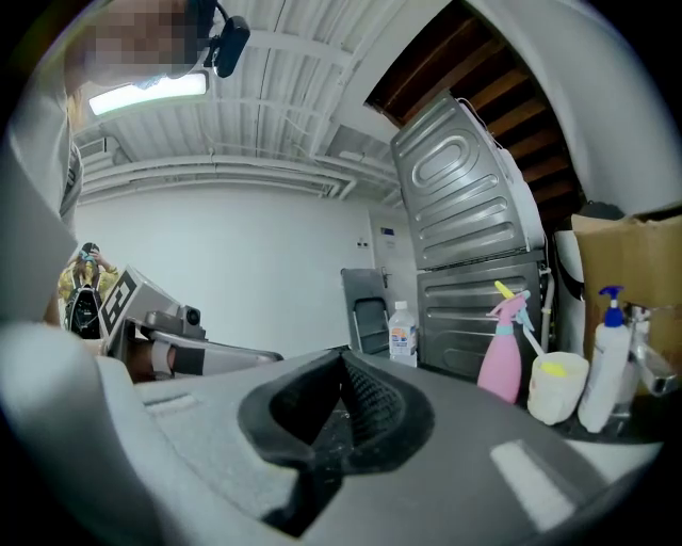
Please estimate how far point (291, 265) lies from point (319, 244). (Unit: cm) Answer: About 46.9 cm apart.
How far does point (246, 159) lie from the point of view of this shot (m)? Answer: Point (246, 159) sits about 1.396 m away.
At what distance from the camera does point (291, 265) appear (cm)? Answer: Somewhere near 191.7 cm.
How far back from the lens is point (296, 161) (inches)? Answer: About 74.0 in.
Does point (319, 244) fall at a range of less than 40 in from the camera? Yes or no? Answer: No
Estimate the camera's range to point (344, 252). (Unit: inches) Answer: Somewhere near 89.7 in.
